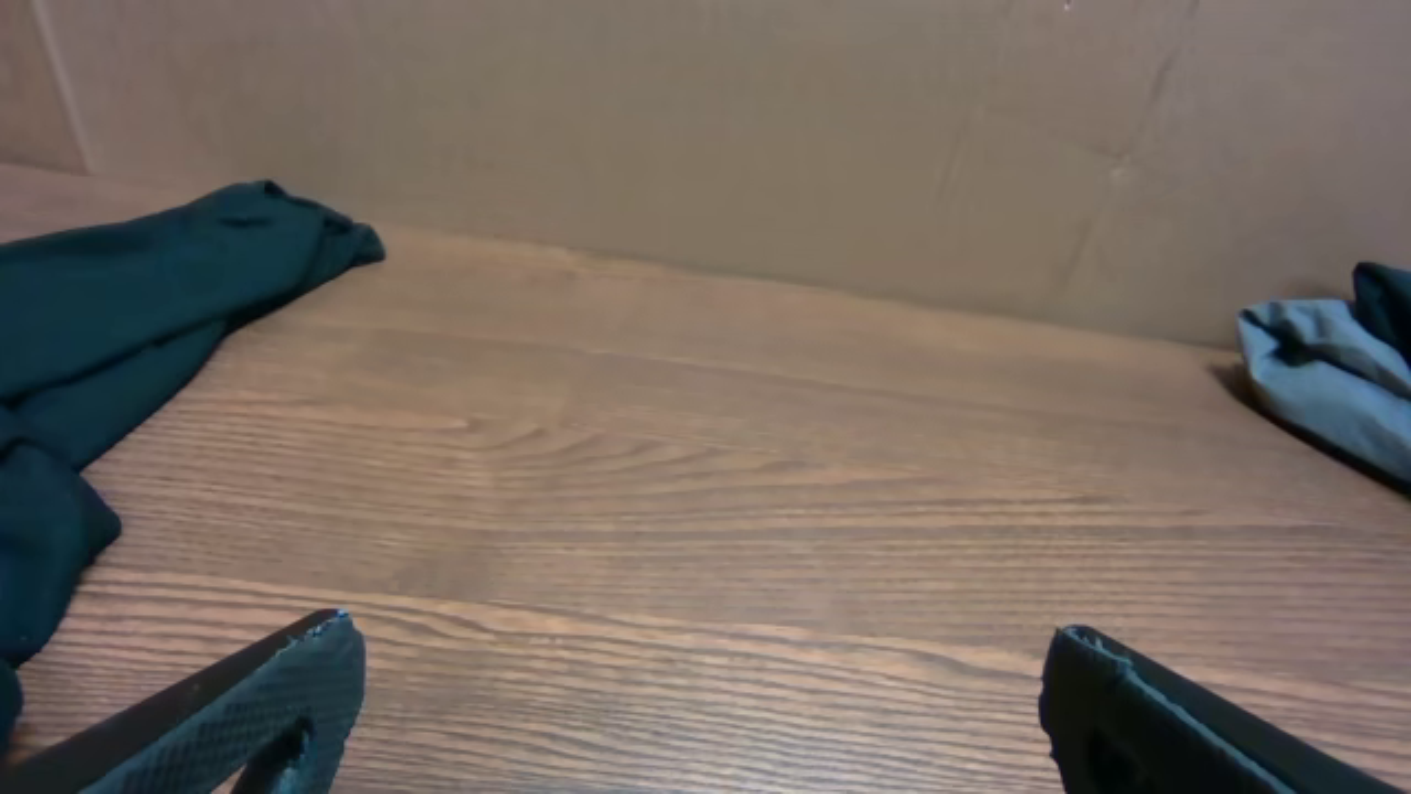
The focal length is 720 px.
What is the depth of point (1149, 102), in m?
0.562
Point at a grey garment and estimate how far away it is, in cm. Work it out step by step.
Location: (1330, 376)
Opposite edges: (1308, 430), (1362, 326)
Size in pixels = sqrt((1362 - 1308)**2 + (430 - 326)**2) = 117 px
True size ~ 8.9 cm
Depth = focal length * true size / size in pixels = 720 * 8.9 / 117 = 54.8 cm
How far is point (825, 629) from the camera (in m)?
0.308
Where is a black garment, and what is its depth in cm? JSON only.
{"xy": [124, 294], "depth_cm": 37.9}
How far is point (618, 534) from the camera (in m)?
0.333
